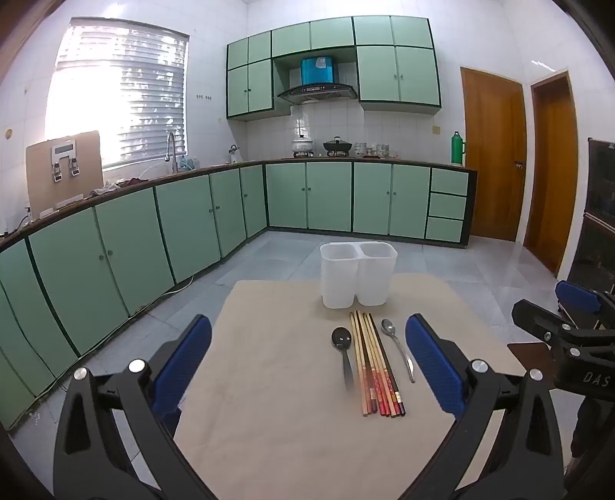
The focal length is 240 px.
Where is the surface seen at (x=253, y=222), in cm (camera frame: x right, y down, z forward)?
(-55.8, -30.6, 233.0)

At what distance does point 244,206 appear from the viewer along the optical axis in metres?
2.125

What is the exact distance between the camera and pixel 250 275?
168.6cm

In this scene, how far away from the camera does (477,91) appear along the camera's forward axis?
1692mm

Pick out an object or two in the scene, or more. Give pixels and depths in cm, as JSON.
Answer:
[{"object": "white two-compartment holder", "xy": [358, 274], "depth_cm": 46.1}, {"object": "beige table", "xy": [268, 384], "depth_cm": 31.3}, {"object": "silver spoon", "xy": [398, 346], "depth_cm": 37.4}, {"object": "black spoon", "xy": [343, 352], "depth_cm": 37.1}]

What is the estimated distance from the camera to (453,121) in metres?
1.987

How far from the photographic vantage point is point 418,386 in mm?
288

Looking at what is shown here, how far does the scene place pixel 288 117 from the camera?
2.594 meters

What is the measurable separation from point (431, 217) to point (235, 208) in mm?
1809

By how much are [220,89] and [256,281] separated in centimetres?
266.3

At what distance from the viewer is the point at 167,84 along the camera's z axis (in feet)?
4.825

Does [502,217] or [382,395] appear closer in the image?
[382,395]

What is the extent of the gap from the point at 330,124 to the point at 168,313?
251.6 centimetres

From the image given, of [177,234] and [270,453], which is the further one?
[177,234]

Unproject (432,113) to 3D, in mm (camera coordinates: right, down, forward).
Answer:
(1318, -1489, 1948)

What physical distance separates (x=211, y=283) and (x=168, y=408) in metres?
1.670

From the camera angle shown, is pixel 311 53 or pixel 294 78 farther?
pixel 294 78

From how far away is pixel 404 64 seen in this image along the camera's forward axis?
5.127 ft
